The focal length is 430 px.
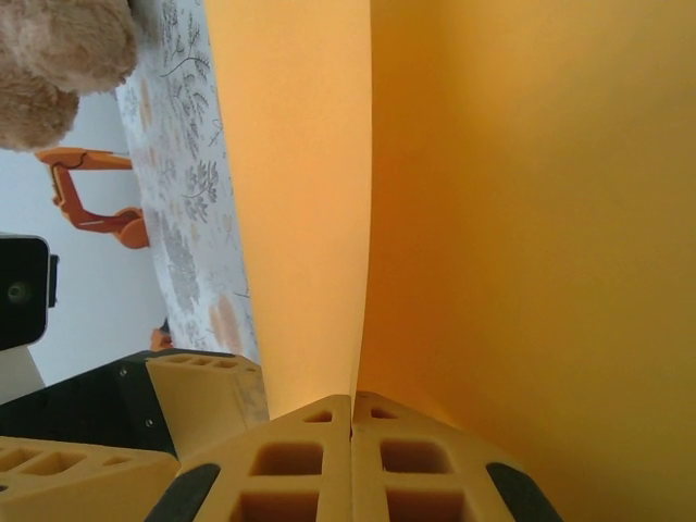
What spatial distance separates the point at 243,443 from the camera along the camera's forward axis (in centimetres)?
7.0

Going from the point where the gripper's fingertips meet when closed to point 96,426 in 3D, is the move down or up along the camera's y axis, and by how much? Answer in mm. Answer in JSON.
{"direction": "down", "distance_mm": 35}

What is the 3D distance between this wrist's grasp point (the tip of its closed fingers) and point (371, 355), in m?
0.01

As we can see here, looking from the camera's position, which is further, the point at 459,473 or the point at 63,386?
the point at 63,386

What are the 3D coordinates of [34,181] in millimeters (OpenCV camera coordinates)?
(-422, -106, 570)

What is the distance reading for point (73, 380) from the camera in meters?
0.17

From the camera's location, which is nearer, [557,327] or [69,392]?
[557,327]

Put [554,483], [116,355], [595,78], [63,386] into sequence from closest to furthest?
[595,78] < [554,483] < [63,386] < [116,355]

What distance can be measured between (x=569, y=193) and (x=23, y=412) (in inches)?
7.22

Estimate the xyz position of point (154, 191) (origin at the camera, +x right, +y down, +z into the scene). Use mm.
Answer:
(-193, -68, 424)

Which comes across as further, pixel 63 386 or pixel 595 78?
pixel 63 386

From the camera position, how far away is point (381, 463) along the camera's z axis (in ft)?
0.21

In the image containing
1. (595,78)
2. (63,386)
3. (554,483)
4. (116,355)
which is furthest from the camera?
(116,355)

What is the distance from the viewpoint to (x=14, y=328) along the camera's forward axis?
160mm

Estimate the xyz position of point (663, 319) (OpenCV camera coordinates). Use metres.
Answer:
(0.042, 0.008, 0.056)

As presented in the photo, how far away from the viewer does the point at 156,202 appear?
1.424 ft

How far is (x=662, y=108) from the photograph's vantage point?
0.05m

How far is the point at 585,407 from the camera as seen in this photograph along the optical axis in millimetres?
68

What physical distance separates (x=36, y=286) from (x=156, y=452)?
0.10 metres

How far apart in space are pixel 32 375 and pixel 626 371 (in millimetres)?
196

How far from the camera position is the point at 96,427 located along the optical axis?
0.18 m

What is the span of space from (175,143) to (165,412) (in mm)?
187

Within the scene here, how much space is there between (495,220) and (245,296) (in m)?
0.17

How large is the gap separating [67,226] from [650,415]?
27.13 inches

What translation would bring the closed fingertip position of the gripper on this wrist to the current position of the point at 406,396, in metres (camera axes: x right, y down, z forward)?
(0.013, -0.002, 0.006)

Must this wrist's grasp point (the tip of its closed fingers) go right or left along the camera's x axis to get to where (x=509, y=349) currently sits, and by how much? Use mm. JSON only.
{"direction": "right", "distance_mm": 29}

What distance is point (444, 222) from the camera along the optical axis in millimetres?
84
